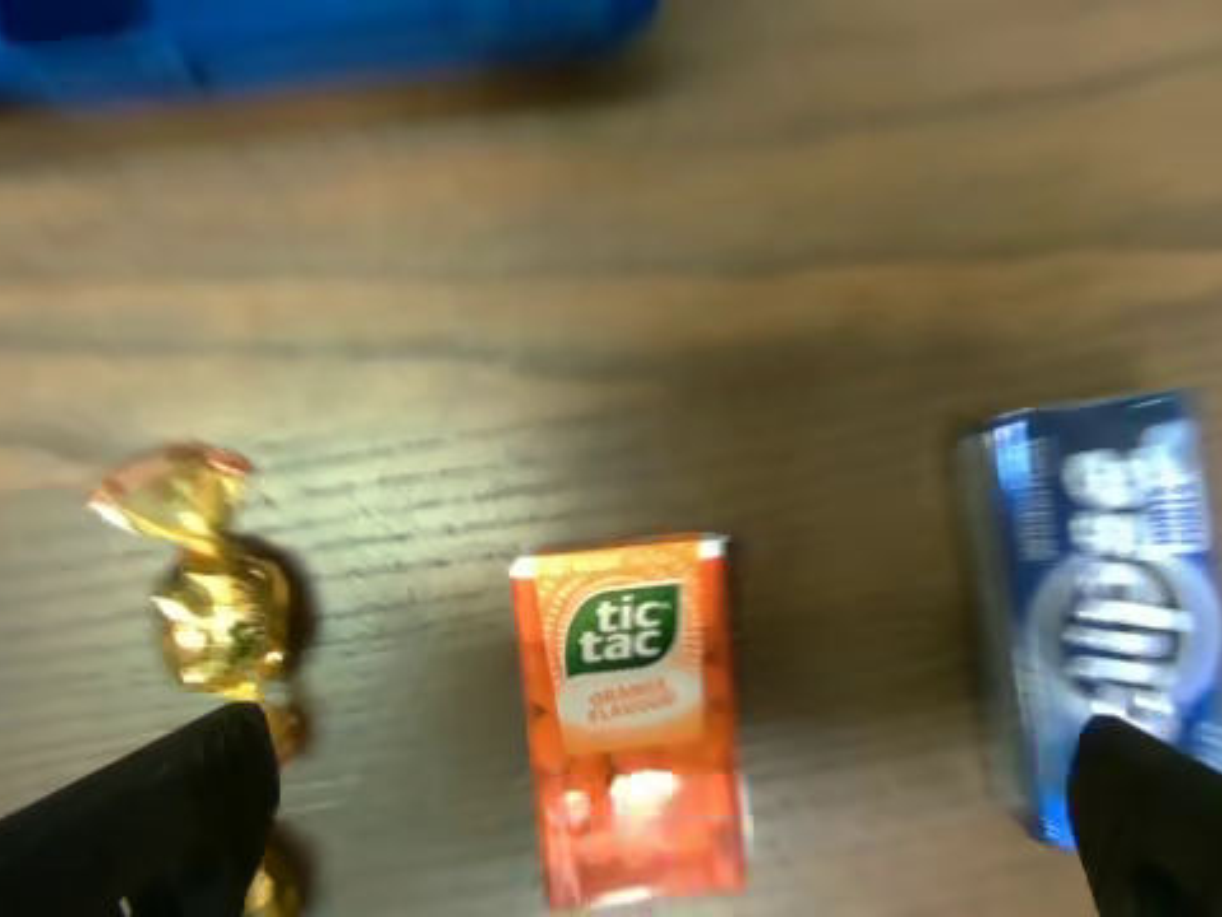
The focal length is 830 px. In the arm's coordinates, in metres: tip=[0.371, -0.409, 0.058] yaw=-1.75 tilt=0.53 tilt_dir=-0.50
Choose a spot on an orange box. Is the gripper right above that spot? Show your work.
Orange box: at (627, 714)
Where the gripper would land: (624, 675)
Error right in the image: about 0.001 m
Error up in the image: about -0.007 m
Image right, in the arm's axes = (cos(yaw), sin(yaw)) = (cos(-1.75), sin(-1.75)) = (-0.178, -0.984)
Image up, in the arm's axes = (-sin(yaw), cos(yaw)) = (0.984, -0.178)
Move = error right * image right + error up * image up = 0.001 * (-0.178, -0.984) + (-0.007) * (0.984, -0.178) = (-0.007, 0.000) m
Target = tip + move = (0.371, -0.409) + (-0.007, 0.000) = (0.364, -0.409) m
Distance to move = sqrt((-0.007)^2 + 0.000^2) = 0.007 m
Lined up (within 0.02 m)? 0.007 < 0.02, so yes
